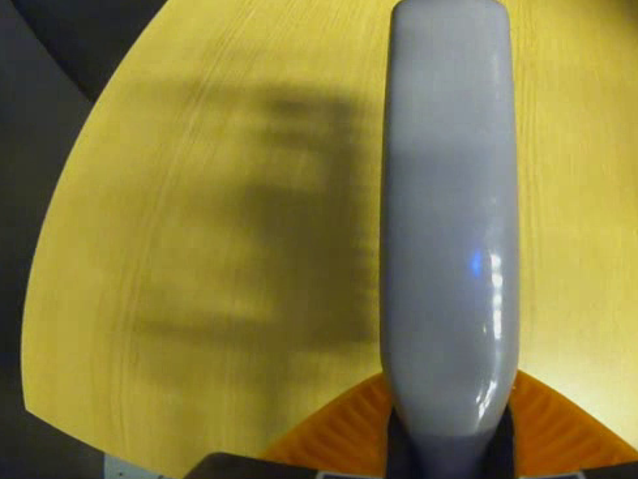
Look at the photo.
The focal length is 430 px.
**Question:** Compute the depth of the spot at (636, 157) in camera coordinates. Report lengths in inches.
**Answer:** 9.5 in

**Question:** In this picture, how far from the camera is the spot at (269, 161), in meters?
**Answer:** 0.269 m

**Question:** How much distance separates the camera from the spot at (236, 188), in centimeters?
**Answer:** 26.6 cm

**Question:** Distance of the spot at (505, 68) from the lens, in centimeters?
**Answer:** 9.8 cm

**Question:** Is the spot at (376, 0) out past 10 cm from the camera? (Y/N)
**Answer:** Y

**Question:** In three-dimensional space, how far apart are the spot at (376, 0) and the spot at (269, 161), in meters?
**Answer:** 0.191 m

